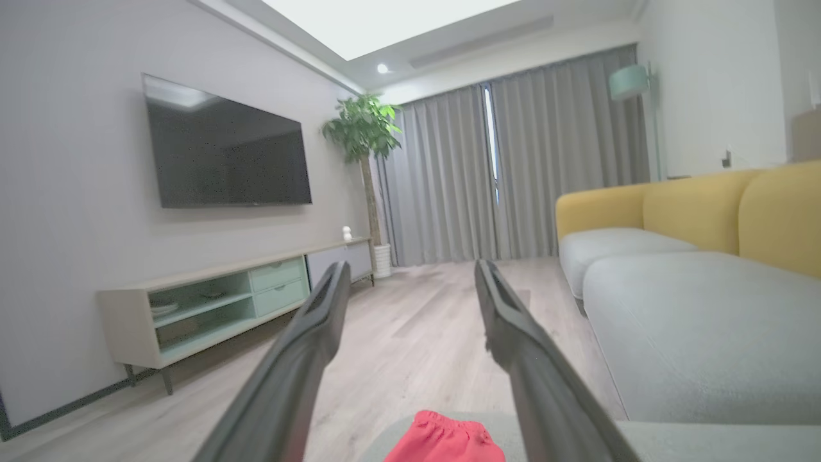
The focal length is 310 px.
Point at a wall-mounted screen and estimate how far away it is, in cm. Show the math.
Position in the image: (225, 151)
Edge pixels: (227, 99), (230, 207)
Span in the image = √((230 − 227)² + (207 − 99)²) = 108 px
True span ≈ 71.6 cm
Distance from the camera = focal length × true span ÷ span in the image = 310 × 71.6 ÷ 108 = 205.5 cm
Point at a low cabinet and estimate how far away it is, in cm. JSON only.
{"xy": [212, 302], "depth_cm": 167.3}
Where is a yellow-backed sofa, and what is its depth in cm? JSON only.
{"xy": [705, 211], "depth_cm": 144.2}
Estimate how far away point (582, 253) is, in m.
1.705
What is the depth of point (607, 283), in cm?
109.0
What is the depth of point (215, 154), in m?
1.925
